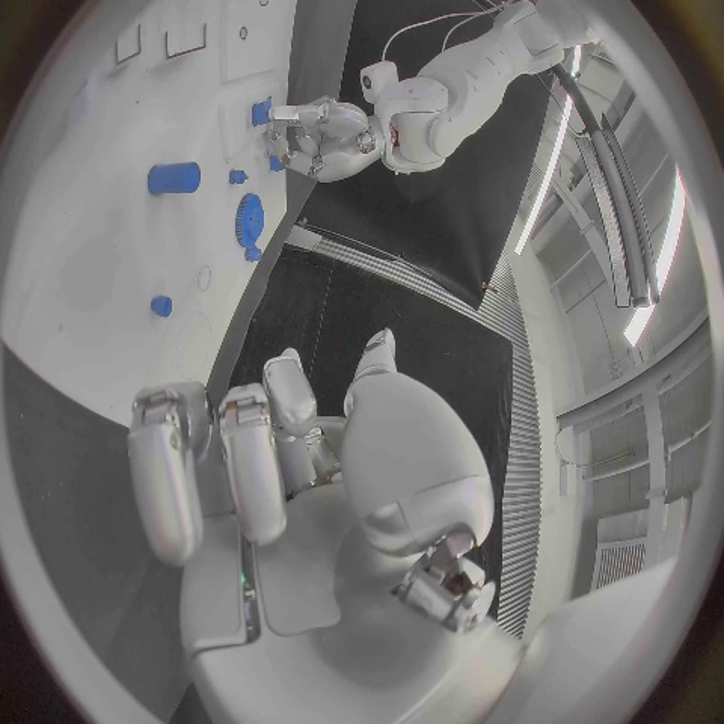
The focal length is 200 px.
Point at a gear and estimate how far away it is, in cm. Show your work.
Position in the image: (249, 220)
Endpoints: (250, 193), (250, 261)
Span in the image = 261 - 193 = 68 px
True span ≈ 8.1 cm
Distance from the camera = focal length * true span / span in the image = 200 * 8.1 / 68 = 23.8 cm
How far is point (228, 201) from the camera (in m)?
0.188
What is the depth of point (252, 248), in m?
0.265
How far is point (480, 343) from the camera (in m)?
1.033
